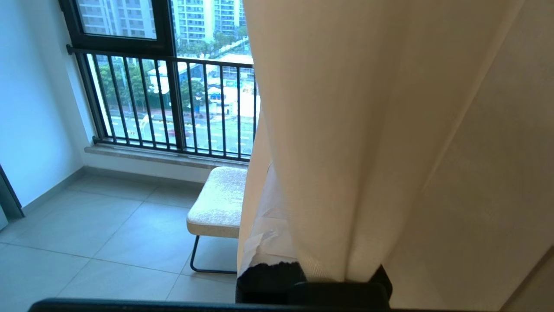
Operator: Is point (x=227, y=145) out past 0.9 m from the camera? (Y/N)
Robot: Y.
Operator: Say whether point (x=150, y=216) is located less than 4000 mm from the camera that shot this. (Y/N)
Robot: Y.
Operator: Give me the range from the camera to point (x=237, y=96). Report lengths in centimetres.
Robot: Its depth is about 201.9 cm.
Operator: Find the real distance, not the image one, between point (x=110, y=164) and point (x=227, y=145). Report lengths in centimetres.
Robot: ~100.8 cm
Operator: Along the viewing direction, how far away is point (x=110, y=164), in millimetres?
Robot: 2320 mm or so.
